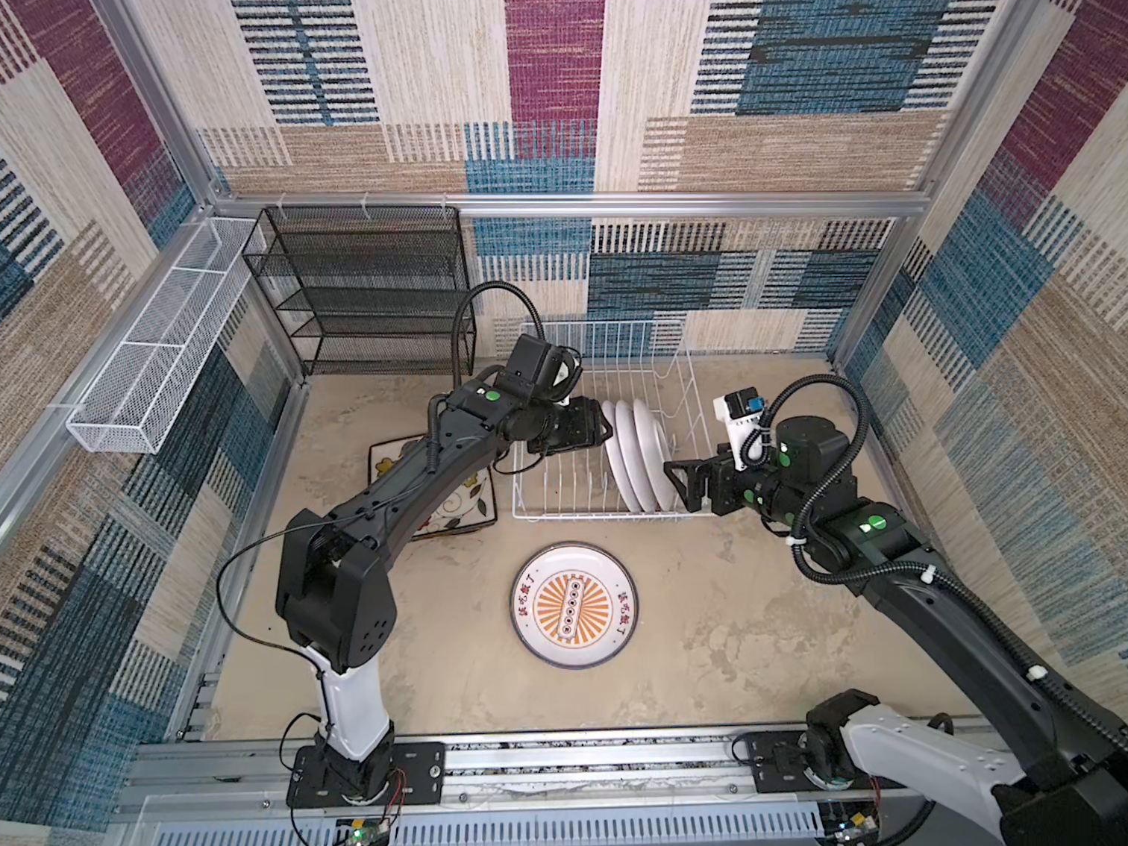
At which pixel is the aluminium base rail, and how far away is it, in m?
(665, 791), 0.742 m
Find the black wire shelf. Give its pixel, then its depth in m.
(357, 290), 1.113 m
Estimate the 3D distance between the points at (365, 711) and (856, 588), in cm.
51.8
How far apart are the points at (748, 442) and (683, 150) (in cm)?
52.4
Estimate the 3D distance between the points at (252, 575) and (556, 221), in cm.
80.4
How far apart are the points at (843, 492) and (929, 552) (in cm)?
8.8
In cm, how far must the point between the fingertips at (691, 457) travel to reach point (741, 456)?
11.7
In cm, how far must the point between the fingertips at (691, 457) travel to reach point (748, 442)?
12.5
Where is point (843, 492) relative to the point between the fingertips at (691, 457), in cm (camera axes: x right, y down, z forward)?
10.2, 2.0, -20.1
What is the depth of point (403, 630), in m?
0.876
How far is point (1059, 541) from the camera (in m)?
0.736
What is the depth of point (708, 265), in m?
1.094
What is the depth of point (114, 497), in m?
0.744
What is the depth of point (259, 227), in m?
0.914
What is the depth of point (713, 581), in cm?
91.8
